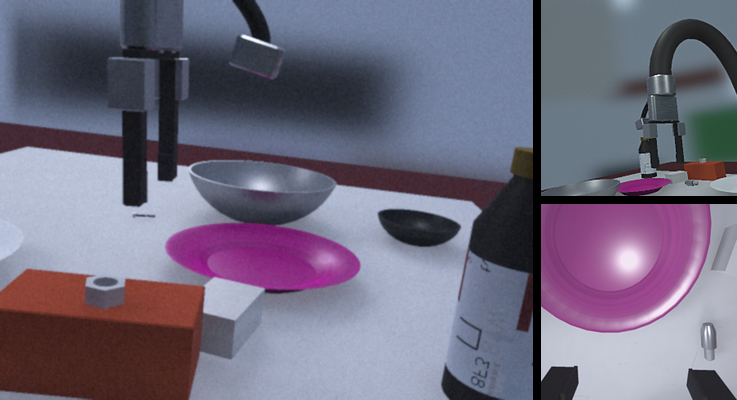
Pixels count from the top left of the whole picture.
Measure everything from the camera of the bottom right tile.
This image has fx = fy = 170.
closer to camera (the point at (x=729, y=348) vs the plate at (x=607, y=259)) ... the plate at (x=607, y=259)
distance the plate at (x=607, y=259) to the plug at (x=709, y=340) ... 0.119 meters
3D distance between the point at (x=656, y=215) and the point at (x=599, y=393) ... 0.188 meters
